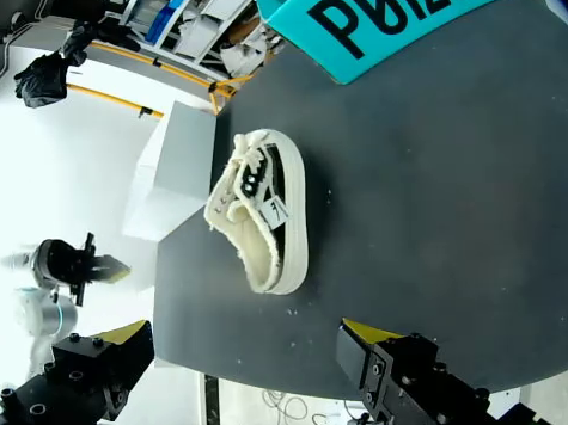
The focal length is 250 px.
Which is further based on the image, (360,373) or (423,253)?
(423,253)

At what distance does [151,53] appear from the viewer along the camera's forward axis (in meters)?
1.814

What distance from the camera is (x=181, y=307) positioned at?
55.6 cm

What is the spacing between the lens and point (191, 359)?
1.505 feet

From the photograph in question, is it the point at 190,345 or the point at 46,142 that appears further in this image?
the point at 46,142

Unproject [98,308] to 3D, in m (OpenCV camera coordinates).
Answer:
(-1.157, 0.594, 1.192)

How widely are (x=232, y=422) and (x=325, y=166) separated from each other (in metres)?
1.842

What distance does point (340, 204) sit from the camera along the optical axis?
11.97 inches

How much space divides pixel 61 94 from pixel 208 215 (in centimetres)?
148.1

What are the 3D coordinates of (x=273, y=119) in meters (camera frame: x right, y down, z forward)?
(-0.017, -0.179, 0.466)

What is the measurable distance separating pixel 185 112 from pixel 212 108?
6.059 feet

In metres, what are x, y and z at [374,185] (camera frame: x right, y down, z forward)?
(0.104, -0.032, 0.275)

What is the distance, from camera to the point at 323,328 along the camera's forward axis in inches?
10.58

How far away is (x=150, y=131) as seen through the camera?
5.806ft

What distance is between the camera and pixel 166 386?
1.309 m

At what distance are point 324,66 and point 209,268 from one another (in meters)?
0.429

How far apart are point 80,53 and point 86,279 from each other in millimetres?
2027

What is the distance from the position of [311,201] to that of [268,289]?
0.427 feet

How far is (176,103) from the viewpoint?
0.607m

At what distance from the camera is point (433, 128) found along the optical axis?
0.232 metres

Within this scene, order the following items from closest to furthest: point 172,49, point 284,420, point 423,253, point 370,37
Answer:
point 423,253 → point 370,37 → point 284,420 → point 172,49

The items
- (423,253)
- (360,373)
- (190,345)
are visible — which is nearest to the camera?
(360,373)

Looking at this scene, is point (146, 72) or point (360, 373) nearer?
point (360, 373)
